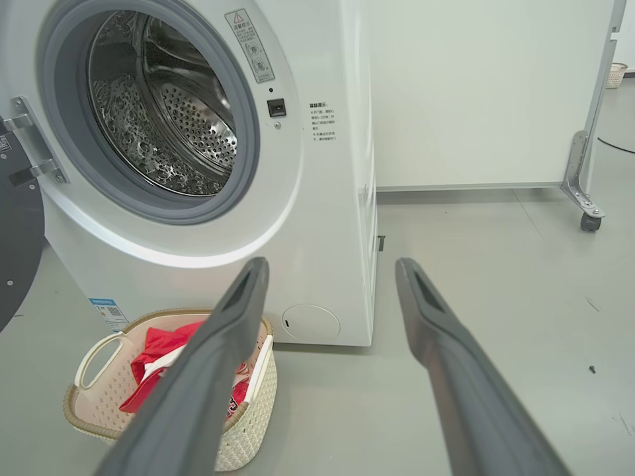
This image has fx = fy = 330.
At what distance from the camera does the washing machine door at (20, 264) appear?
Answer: 440 mm
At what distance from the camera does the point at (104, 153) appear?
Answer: 503 mm
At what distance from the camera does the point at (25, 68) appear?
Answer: 403 mm
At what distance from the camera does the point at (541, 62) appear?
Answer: 741 mm
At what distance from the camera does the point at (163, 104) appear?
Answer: 754 mm
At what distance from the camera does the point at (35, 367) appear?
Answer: 686 mm
